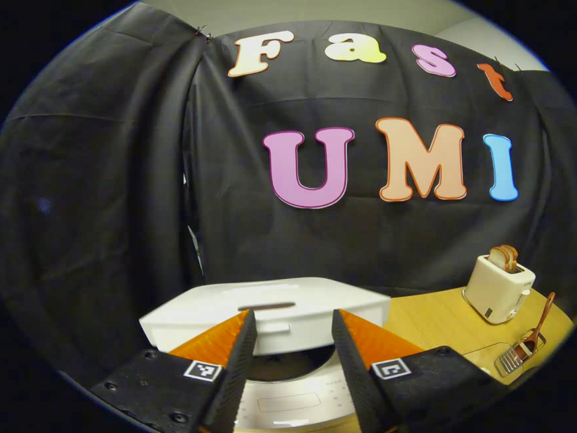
Input: Report the depth value at the point at (308, 184). (in inches) Number only.
Output: 27.9
Input: In this picture, how far from the camera is the point at (258, 231) (inches)? Number only.
Output: 29.6
Input: Estimate the distance between the camera and the point at (156, 205). (in inches) Number only.
Output: 22.5
